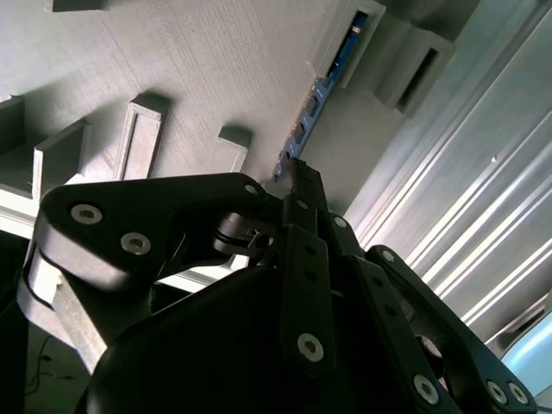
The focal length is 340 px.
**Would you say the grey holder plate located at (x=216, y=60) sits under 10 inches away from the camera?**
Yep.

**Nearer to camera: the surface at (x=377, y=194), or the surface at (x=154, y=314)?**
surface at (x=154, y=314)

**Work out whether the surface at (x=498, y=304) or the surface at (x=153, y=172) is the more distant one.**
surface at (x=498, y=304)

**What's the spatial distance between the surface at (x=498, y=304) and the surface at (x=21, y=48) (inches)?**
14.0

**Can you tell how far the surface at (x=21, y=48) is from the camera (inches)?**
6.6

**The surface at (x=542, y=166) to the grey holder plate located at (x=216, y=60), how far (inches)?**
7.9

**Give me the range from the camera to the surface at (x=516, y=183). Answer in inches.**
8.3

